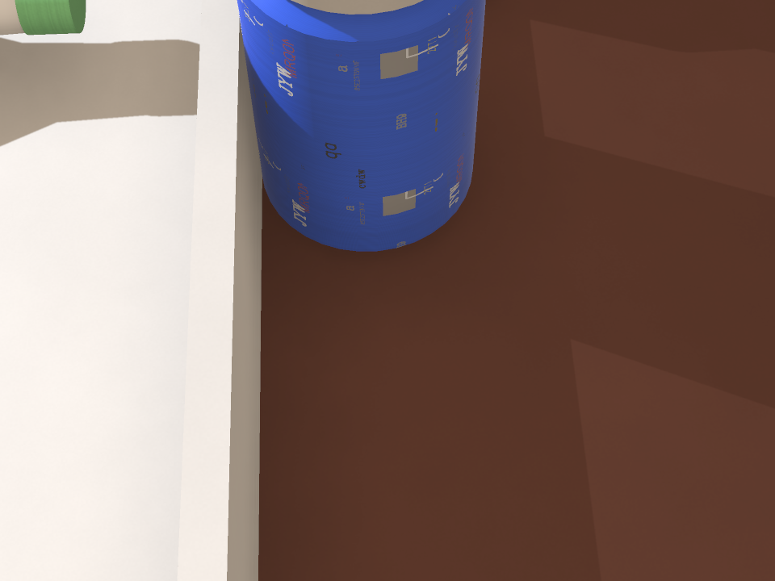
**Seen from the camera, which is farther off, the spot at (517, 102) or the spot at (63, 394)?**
It's the spot at (517, 102).

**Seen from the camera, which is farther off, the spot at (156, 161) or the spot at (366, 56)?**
It's the spot at (156, 161).

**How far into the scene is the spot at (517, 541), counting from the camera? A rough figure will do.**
The camera is 382 millimetres from the spot at (517, 541).

